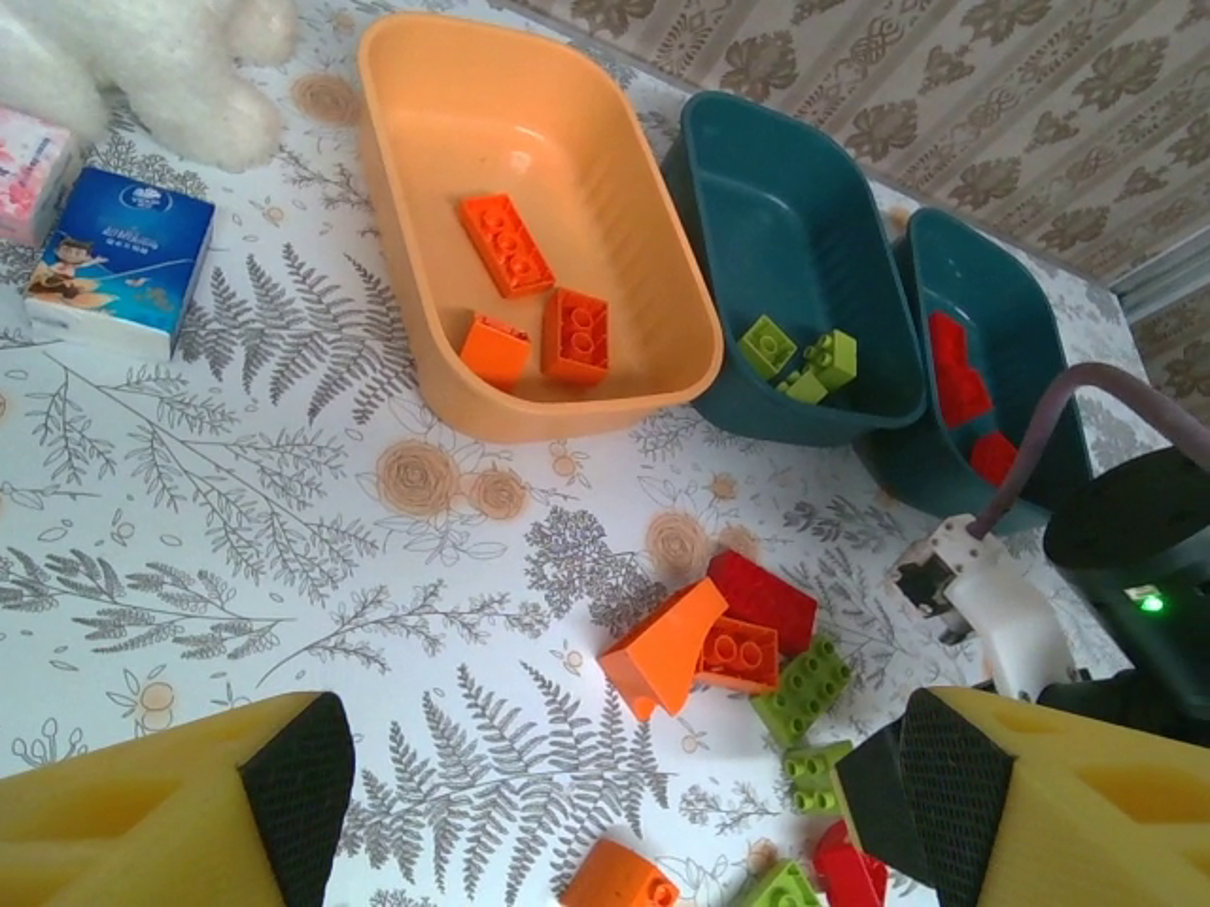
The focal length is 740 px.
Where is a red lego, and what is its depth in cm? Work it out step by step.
Pixel: (762, 599)
Edge pixels: (707, 571), (812, 634)
Span in pixels = sqrt((812 - 707)^2 + (634 - 571)^2) = 122 px
Physical span: about 7.0 cm
Depth = focal length * physical span / span in pixels = 740 * 7.0 / 122 = 42.5 cm
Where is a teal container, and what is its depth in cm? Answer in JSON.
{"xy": [959, 274], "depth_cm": 61.2}
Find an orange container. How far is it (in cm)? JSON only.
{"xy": [477, 108], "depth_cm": 45.3}
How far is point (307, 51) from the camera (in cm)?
43.1
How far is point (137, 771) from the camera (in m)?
0.070
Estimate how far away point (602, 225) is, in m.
0.462
